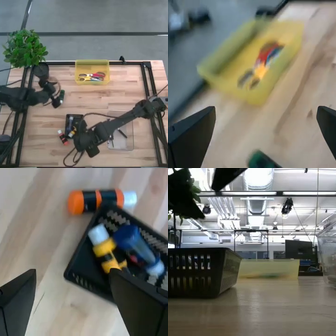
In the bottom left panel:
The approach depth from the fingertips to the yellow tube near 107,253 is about 3.9 inches.
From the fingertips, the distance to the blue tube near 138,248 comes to 5.3 inches.
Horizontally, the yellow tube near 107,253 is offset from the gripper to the right.
